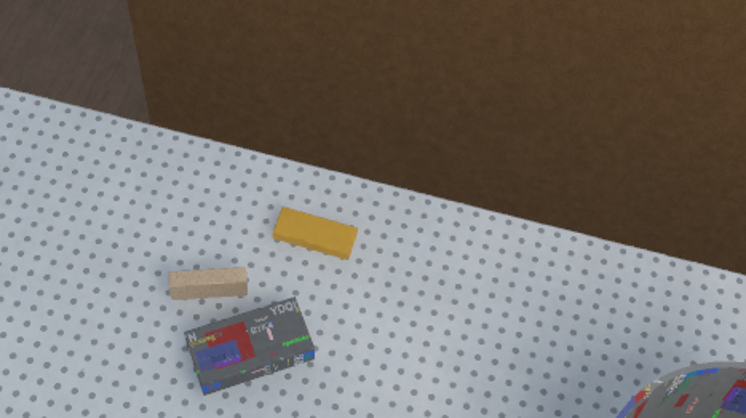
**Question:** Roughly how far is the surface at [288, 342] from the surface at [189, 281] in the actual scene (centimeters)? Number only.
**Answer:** 8

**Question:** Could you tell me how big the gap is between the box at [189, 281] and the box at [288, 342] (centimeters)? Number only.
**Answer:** 2

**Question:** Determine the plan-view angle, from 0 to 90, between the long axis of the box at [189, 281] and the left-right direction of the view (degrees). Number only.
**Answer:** 6

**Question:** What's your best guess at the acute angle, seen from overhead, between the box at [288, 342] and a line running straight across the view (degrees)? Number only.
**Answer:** 21

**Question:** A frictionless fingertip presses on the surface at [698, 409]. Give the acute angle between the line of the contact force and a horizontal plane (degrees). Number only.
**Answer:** 7

